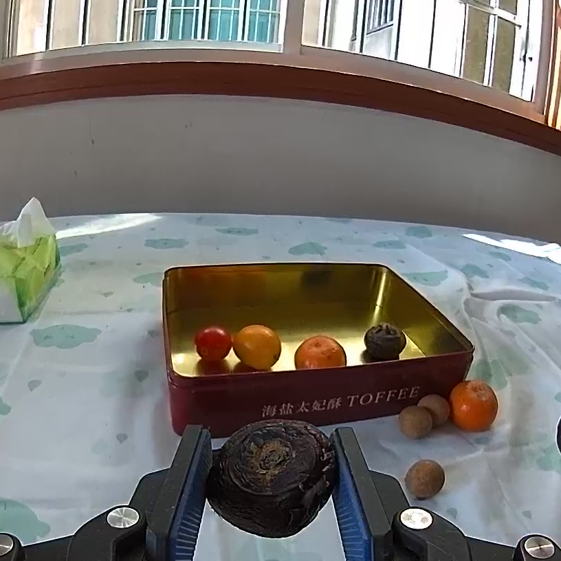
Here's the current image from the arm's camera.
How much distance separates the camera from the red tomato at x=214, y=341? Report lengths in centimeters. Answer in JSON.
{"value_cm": 34.0}
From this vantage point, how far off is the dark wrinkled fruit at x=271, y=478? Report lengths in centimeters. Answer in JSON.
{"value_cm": 10.2}
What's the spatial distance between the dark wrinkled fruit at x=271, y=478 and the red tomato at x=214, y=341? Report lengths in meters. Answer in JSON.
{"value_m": 0.244}
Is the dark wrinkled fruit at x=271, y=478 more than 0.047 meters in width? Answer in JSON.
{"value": false}
